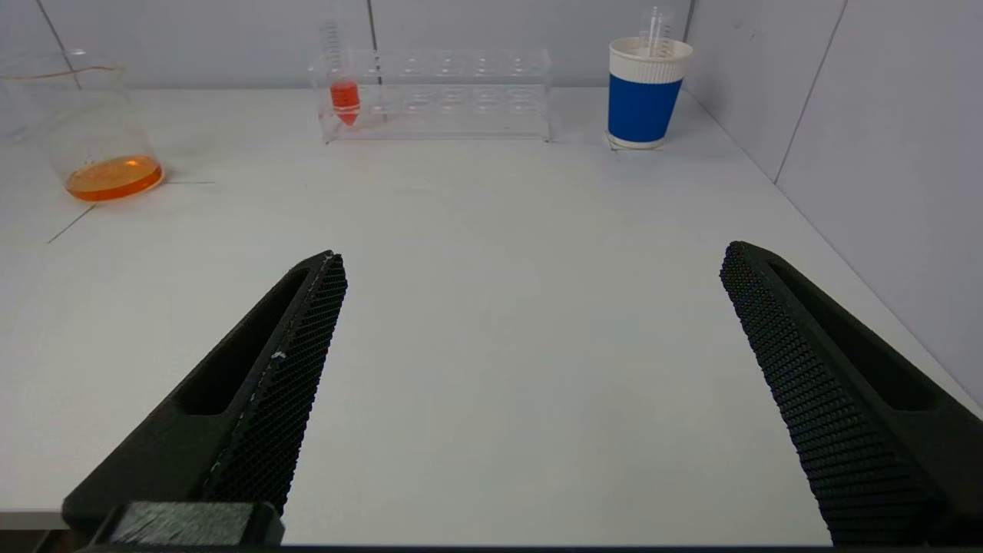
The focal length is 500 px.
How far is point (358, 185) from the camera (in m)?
0.447
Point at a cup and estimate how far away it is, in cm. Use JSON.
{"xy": [647, 75], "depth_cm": 45.0}
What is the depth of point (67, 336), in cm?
30.2
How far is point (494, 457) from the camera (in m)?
0.239
